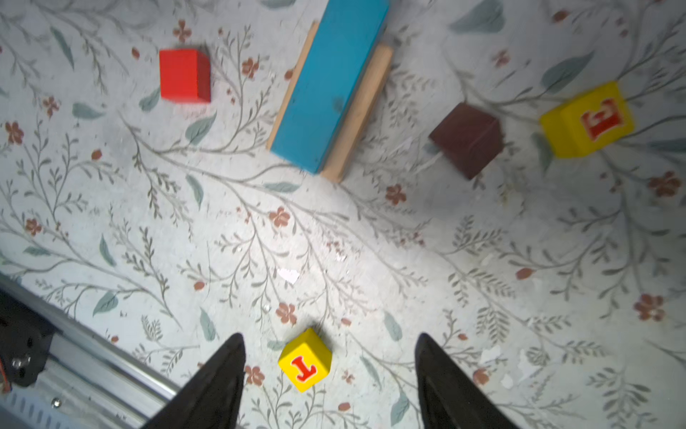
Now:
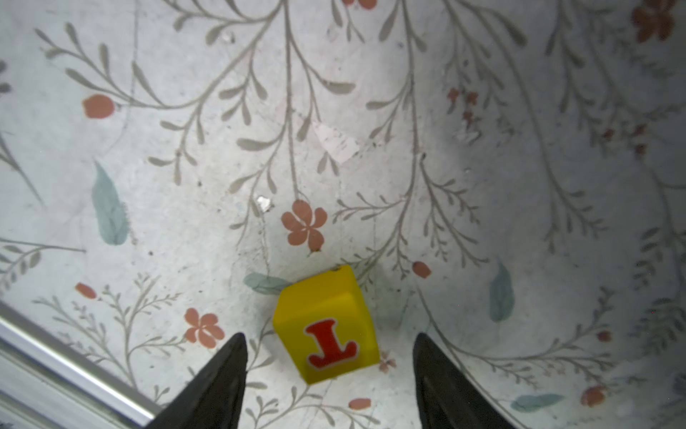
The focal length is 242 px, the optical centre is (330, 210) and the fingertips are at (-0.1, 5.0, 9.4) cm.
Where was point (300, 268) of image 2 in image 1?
[290, 334]
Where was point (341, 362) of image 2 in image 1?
[311, 376]
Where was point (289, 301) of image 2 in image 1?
[284, 351]
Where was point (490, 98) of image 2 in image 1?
[344, 241]
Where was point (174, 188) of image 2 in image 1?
[230, 310]
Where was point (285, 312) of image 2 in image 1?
[283, 357]
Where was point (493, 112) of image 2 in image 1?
[348, 246]
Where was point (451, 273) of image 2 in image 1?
[361, 320]
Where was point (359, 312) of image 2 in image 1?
[312, 349]
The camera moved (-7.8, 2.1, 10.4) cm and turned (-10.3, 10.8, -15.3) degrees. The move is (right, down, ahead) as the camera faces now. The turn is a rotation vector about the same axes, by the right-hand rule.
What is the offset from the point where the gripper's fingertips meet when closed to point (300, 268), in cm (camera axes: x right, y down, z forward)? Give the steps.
Match in image 1: (290, 334)
Lens distortion: small
Without the rotation = (290, 334) rotated by (10.3, -10.8, 15.3) degrees = (220, 269)
Disparity in x = 220 - 300 = -80 px
Pixels from centre = 220 - 330 = -110 px
Depth = (focal length * move right - pixels from centre * move ahead) / disparity = (242 * (-7.8) - (-110) * 10.4) / (-80) = (-1887.6 - (-1144)) / (-80) = -743.6 / (-80) = 9.3 cm
Right of the camera: about -1.2 cm
Down from the camera: about 2.1 cm
Offset = (right, down, depth) - fingertips = (-1.2, 2.1, 9.3) - (-0.1, 5.0, 9.4) = (-1.1, -2.9, -0.1) cm
Between the fingers? no
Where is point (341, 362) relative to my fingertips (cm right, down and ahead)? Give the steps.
Match in image 1: (311, 376)
Lens distortion: small
Without the rotation = (311, 376) rotated by (10.3, -10.8, 15.3) degrees = (232, 309)
Disparity in x = 232 - 341 = -109 px
Pixels from centre = 232 - 330 = -98 px
Depth = (focal length * move right - pixels from centre * move ahead) / disparity = (242 * (-7.8) - (-98) * 10.4) / (-109) = (-1887.6 - (-1019.2)) / (-109) = -868.4 / (-109) = 8.0 cm
Right of the camera: about 0.3 cm
Down from the camera: about 4.7 cm
Offset = (right, down, depth) - fingertips = (0.3, 4.7, 8.0) - (-0.1, 5.0, 9.4) = (0.4, -0.3, -1.4) cm
Between the fingers? yes
